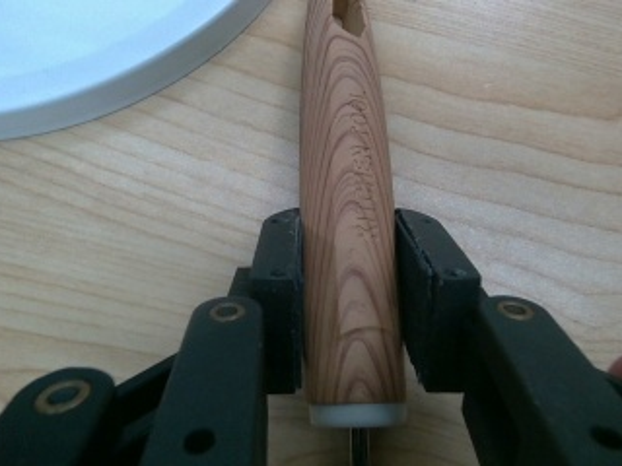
Quick one: depth of the surface at <45, 33>?
12.0 centimetres
Quick one: depth of the surface at <586, 338>?
10.7 centimetres
Quick one: depth of the surface at <341, 206>?
8.7 centimetres
